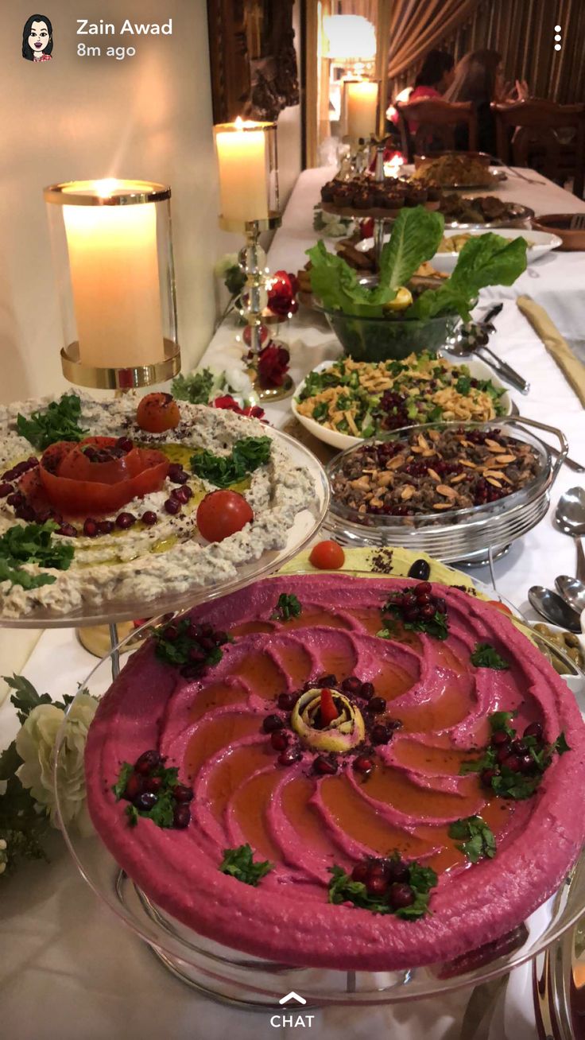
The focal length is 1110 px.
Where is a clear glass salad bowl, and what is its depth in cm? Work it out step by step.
Position in the image: (389, 335)
Opposite edges: (335, 335), (452, 335)
Span in pixels = 452 - 335 = 117 px
Physical span: about 19.3 cm
Distance = focal length * physical span / span in pixels = 1110 * 19.3 / 117 = 183.1 cm
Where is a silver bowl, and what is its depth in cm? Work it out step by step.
Position in the image: (456, 524)
Opposite edges: (334, 534), (554, 480)
Span in pixels = sqrt((554 - 334)^2 + (534 - 480)^2) = 227 px
Physical span: about 26.8 cm
Distance = focal length * physical span / span in pixels = 1110 * 26.8 / 227 = 131.0 cm
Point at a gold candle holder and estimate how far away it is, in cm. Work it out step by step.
Position in the image: (114, 281)
Opposite edges: (104, 181), (127, 389)
Span in pixels = sqrt((127 - 104)^2 + (389 - 181)^2) = 209 px
Physical span: about 21.6 cm
Distance = focal length * physical span / span in pixels = 1110 * 21.6 / 209 = 114.7 cm
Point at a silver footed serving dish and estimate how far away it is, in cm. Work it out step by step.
Position in the image: (442, 519)
Opposite edges: (330, 506), (556, 475)
Span in pixels = sqrt((556 - 330)^2 + (506 - 475)^2) = 228 px
Physical span: about 27.4 cm
Distance = focal length * physical span / span in pixels = 1110 * 27.4 / 228 = 133.4 cm
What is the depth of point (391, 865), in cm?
82.6
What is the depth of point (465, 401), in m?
1.634
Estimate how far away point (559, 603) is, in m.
1.276
